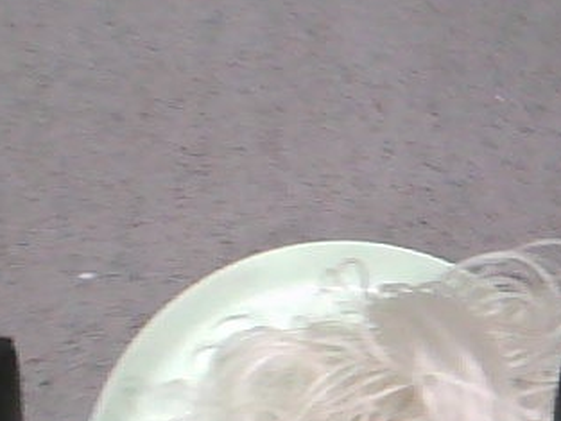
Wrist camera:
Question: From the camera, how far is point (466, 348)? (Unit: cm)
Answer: ~28.3 cm

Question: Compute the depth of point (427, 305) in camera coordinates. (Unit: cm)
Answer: ~29.0 cm

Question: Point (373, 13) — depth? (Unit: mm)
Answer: ~522 mm

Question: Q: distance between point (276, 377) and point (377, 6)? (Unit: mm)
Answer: ~304 mm

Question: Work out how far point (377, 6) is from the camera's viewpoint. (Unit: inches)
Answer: ~20.8 in

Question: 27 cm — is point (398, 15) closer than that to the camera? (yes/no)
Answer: No

